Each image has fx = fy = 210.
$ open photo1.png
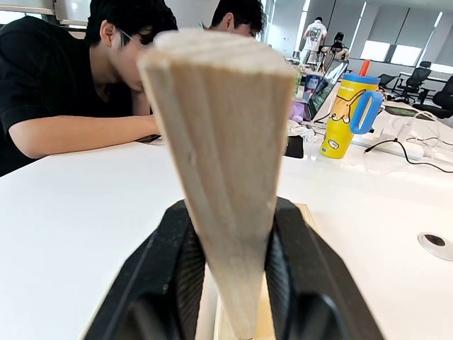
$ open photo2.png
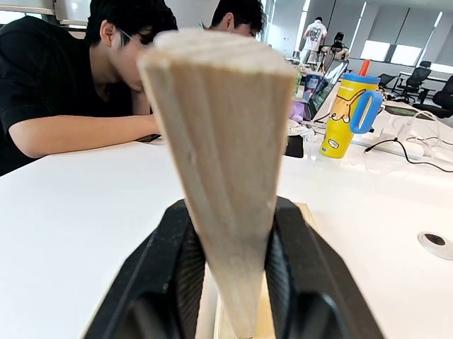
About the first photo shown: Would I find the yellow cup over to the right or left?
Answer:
right
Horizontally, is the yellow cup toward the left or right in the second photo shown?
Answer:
right
